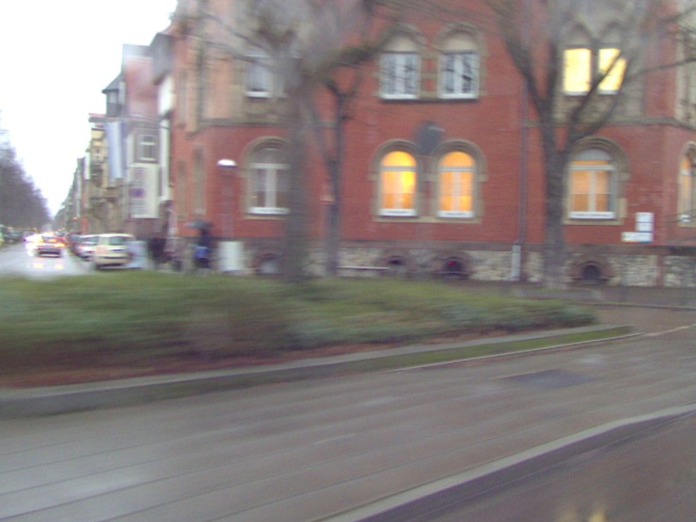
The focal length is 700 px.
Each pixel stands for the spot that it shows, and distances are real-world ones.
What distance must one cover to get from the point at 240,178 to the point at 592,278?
12.4 metres

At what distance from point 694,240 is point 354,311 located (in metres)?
19.3

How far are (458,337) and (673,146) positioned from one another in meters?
17.1

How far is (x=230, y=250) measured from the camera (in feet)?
70.5

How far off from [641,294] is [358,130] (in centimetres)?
1052

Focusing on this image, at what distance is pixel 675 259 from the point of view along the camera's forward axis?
75.0 ft

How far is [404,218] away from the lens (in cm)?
2461

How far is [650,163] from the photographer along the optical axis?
75.5 feet

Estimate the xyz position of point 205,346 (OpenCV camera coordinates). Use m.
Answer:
(-1.33, 0.77, 6.47)

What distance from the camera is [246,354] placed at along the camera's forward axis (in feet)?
22.4

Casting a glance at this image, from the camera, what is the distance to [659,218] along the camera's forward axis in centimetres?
2301

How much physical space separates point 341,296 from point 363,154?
14911 mm

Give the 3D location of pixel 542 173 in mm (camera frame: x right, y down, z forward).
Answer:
(6476, -2823, 23830)

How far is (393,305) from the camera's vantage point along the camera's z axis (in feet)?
32.1

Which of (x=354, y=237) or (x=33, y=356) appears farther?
(x=354, y=237)

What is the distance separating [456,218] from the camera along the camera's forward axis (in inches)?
965

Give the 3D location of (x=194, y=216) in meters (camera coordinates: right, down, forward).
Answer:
(-5.99, -1.69, 26.96)

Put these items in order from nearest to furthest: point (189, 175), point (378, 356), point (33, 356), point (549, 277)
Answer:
point (33, 356), point (378, 356), point (549, 277), point (189, 175)

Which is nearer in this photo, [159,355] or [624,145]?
[159,355]

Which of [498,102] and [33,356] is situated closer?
[33,356]

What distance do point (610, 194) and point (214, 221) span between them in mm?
13542

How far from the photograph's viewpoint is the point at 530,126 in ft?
78.3

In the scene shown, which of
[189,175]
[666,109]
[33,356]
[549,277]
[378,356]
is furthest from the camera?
[189,175]
